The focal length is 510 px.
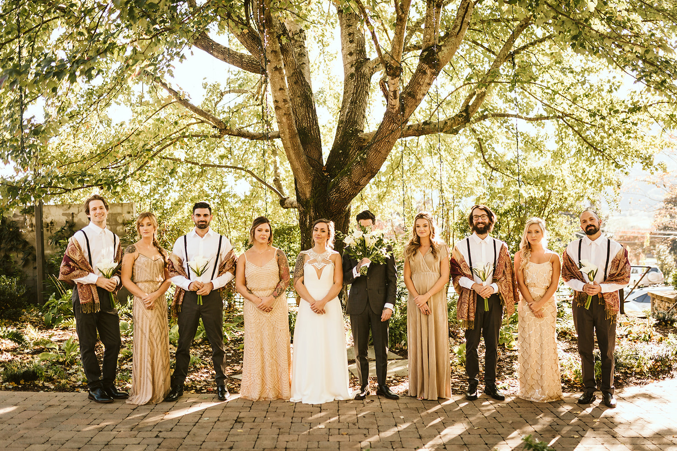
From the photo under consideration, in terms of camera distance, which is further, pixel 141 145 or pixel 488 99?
pixel 488 99

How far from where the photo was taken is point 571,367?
6.86 metres

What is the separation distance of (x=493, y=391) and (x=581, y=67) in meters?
6.90

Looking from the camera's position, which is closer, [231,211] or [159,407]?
[159,407]

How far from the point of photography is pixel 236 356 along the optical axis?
8016 mm

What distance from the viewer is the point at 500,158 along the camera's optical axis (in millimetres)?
10797

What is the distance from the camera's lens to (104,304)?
5.71 metres

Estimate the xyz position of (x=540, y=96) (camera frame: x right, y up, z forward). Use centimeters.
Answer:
(379, 242, 962)

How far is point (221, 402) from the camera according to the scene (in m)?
5.67

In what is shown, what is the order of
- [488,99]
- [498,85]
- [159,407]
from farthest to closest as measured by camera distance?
[488,99] > [498,85] > [159,407]

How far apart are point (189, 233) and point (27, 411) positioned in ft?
8.04

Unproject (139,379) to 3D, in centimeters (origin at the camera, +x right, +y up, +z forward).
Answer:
(-220, -171, 568)

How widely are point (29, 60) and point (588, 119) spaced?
330 inches

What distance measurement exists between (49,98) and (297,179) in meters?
3.81

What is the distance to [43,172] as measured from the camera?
701 cm

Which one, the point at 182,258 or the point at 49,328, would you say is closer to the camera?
the point at 182,258

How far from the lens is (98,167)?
25.5ft

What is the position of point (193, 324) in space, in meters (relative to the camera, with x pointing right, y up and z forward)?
(-1.62, -1.11, 5.75)

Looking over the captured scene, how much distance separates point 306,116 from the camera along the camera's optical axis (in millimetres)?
8789

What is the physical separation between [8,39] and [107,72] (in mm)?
3166

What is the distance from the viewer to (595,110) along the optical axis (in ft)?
27.1

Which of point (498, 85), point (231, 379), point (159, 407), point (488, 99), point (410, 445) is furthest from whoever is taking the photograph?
point (488, 99)

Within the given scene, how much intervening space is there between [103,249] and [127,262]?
32 centimetres
